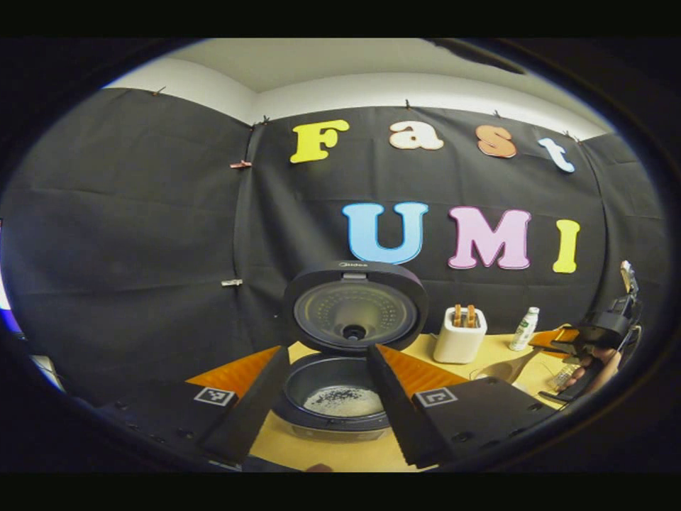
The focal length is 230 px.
How far off is the rice cooker at pixel column 340, row 418 from whoever took this picture? (Unit: centimetres) Answer in JSON. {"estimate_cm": 24.2}
Quick one: depth of the spot at column 442, row 133? (Unit: centimetres) Answer in JSON. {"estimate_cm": 78.7}
Which is closer to the camera if you compare the spot at column 222, row 385 and the spot at column 255, row 175? Answer in JSON. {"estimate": "spot at column 222, row 385"}
What distance separates the spot at column 237, row 253 from the camera? (Unit: centimetres) Answer in JSON. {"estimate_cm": 108.6}
Estimate depth: the spot at column 277, row 323. (Unit: centimetres) Answer in JSON. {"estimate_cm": 114.1}
What's the distance from my viewpoint to the spot at column 363, row 89? (Unit: centimetres) Answer in JSON. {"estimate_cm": 92.8}
In this picture, how far from the camera is the spot at column 403, row 103? (Unit: centimetres) Answer in JSON. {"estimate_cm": 86.7}
